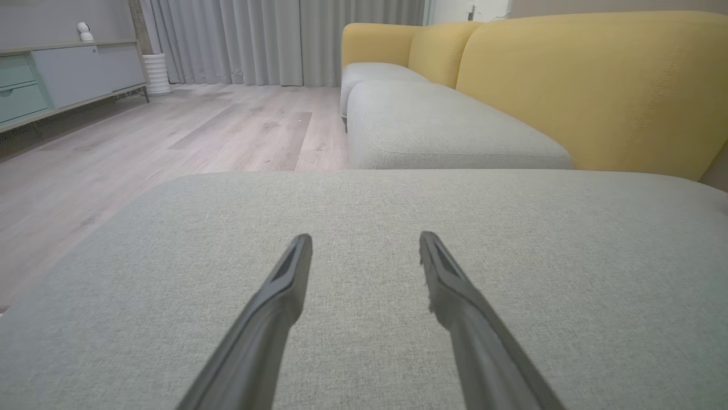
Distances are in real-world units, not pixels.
Measured point to point, point 185,96 and point 318,206 are 3.21 m apart.
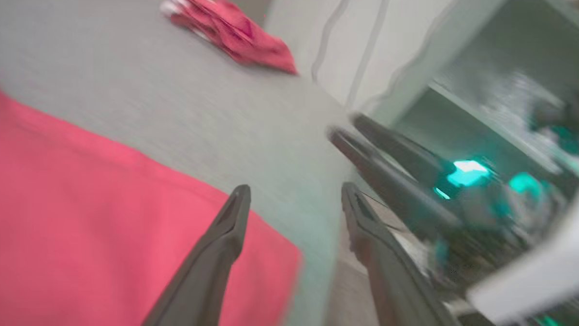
Measured point to point, point 495,52 and point 177,168 are 0.80 m apart.
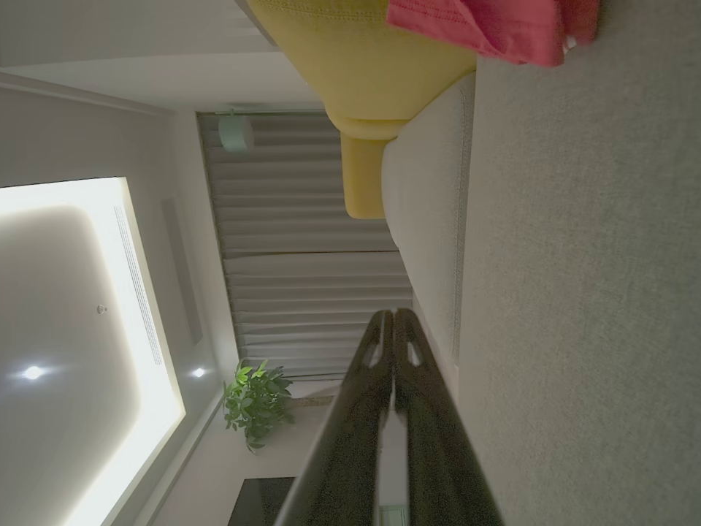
Measured point to point, point 336,315 and point 369,223 are 1.15 m apart.
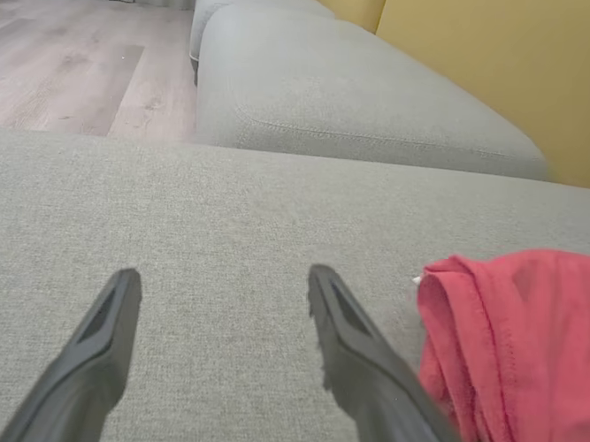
Measured point to point, point 585,159 and point 375,115 are 0.36 m apart.
